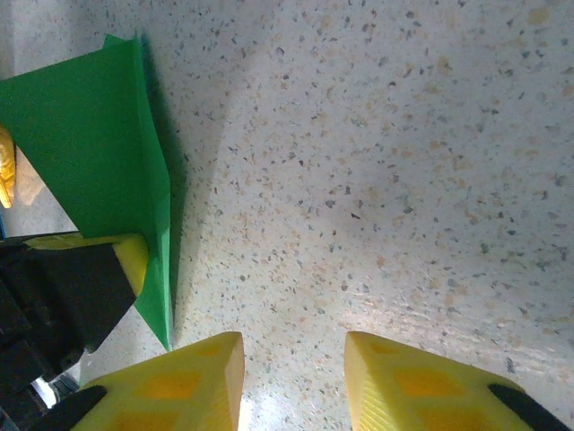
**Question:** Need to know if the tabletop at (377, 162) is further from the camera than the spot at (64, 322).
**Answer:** No.

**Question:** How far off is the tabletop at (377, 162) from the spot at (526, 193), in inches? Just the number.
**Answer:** 1.8

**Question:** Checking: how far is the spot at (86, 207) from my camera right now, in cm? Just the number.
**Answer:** 20.1

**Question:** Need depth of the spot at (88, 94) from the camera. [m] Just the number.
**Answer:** 0.190

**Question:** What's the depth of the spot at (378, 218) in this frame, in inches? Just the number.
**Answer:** 5.1

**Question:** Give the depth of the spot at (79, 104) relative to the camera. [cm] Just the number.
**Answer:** 18.8

